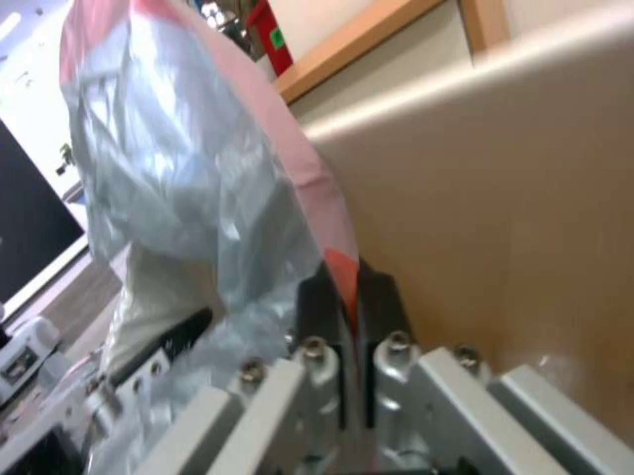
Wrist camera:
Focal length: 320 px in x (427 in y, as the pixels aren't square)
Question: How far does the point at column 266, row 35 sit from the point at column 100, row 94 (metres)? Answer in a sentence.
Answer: The actual distance between the point at column 100, row 94 and the point at column 266, row 35 is close to 0.879 m.

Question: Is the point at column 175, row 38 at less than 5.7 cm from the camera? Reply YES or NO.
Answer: NO

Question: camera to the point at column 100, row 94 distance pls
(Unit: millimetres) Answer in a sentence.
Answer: Along the camera's viewing axis, the point at column 100, row 94 is 133 mm out.

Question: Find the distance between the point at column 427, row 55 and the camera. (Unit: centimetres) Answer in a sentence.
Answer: From the lens, the point at column 427, row 55 is about 32.1 cm away.

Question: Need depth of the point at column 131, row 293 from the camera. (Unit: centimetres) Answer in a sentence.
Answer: In this image, the depth of the point at column 131, row 293 is roughly 16.7 cm.

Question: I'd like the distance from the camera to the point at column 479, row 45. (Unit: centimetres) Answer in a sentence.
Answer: In this image, the depth of the point at column 479, row 45 is roughly 30.1 cm.

